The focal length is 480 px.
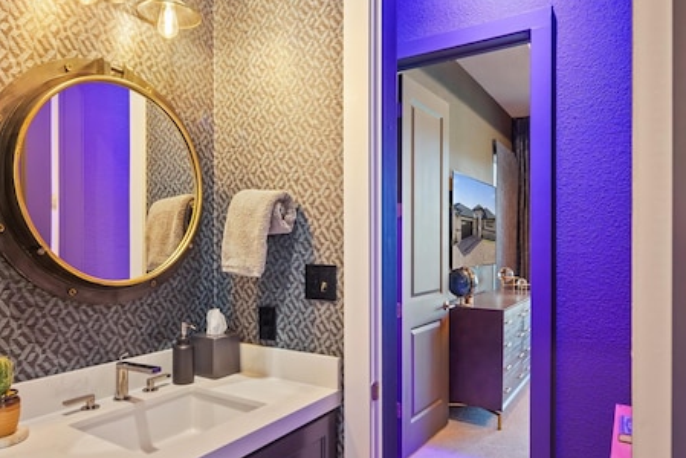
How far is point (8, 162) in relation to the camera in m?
1.10

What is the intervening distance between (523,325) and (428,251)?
4.28ft

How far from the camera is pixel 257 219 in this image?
144 cm

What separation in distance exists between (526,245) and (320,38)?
4.93 metres

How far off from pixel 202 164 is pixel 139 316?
58 centimetres

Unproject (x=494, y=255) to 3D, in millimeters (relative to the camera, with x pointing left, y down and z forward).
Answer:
(-1465, 270, 4861)

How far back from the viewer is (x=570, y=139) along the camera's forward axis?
2249mm

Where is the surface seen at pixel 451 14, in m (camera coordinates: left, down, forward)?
(-0.53, -1.06, 2.49)

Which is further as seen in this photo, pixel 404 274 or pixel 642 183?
pixel 404 274

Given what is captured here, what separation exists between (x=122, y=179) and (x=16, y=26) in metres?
0.46

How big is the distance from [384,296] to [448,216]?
216 cm

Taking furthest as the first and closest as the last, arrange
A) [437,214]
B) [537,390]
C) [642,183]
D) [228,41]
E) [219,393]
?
[437,214], [537,390], [228,41], [219,393], [642,183]

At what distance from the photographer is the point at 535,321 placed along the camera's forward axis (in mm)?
2246

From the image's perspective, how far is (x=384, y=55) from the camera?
1.52 m

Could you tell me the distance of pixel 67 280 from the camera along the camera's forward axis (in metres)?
1.22

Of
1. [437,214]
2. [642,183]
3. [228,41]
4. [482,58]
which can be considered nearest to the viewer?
[642,183]

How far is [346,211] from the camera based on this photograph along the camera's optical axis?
144 cm

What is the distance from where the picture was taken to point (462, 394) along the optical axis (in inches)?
134

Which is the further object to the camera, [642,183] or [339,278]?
[339,278]

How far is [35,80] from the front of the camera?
1180mm

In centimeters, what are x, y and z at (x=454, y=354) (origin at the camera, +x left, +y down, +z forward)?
(-78, 90, 345)

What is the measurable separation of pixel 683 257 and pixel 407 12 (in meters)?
2.53

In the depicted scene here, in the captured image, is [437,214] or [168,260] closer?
[168,260]
